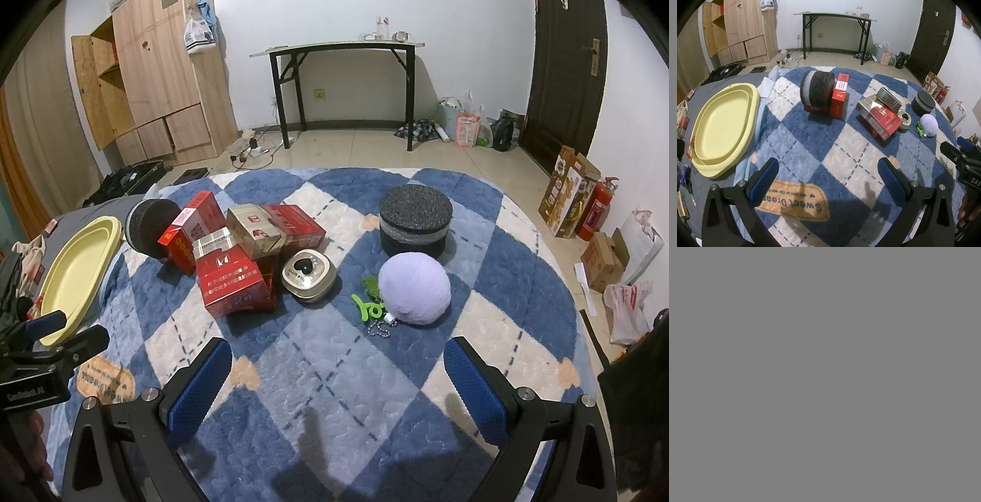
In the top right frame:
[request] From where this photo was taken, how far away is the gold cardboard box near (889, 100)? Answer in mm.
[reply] 214 millimeters
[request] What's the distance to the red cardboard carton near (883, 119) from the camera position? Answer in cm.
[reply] 20.7 centimeters
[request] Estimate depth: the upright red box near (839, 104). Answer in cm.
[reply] 21.9 centimeters
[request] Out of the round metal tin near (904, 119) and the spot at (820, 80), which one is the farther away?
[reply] the round metal tin near (904, 119)
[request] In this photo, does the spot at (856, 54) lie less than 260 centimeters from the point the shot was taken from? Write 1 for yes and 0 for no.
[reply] 1
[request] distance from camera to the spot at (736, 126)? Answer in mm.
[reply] 235 millimeters
